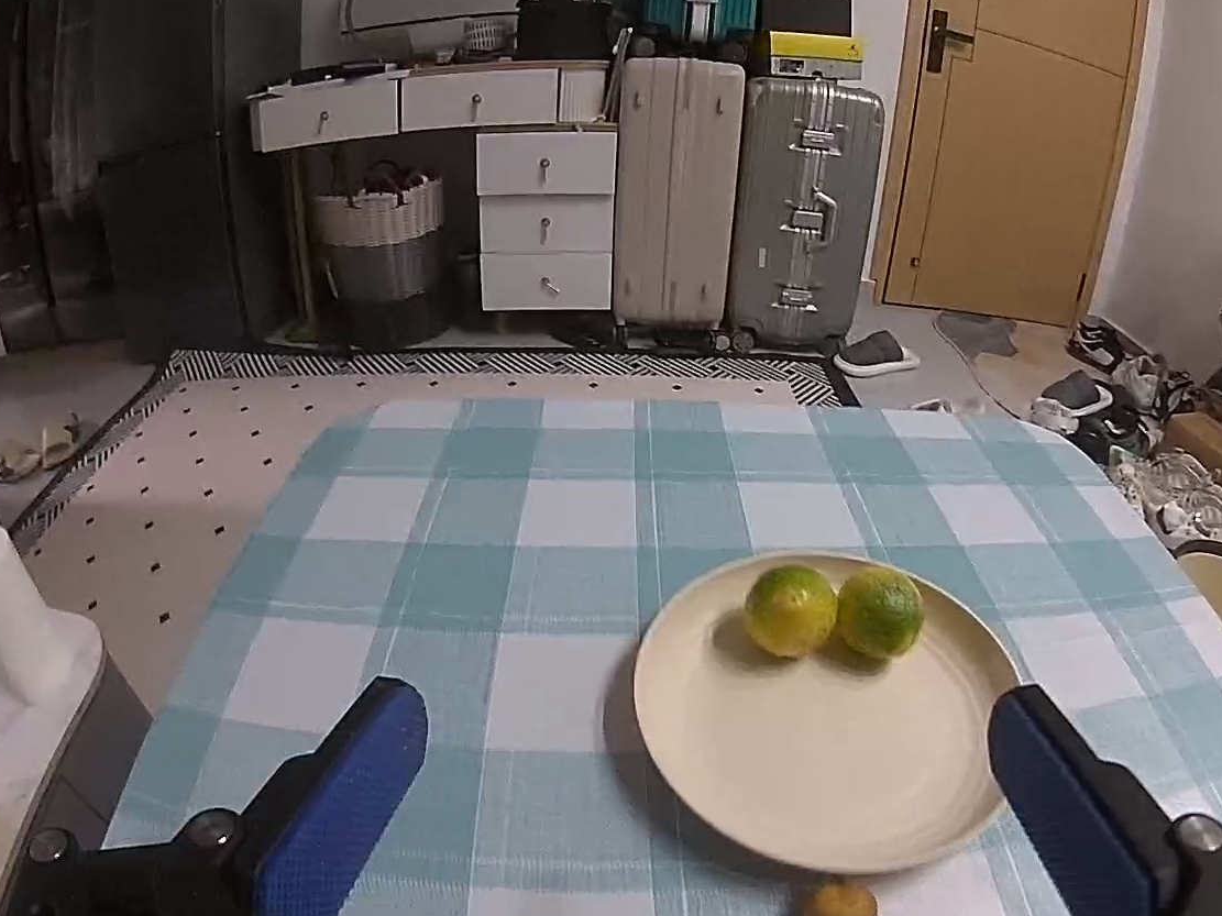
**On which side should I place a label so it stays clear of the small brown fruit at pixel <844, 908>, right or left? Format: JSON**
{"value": "left"}

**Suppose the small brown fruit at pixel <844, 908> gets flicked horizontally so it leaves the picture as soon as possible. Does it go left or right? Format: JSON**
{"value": "right"}

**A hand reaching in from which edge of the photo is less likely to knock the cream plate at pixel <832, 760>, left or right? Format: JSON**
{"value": "left"}

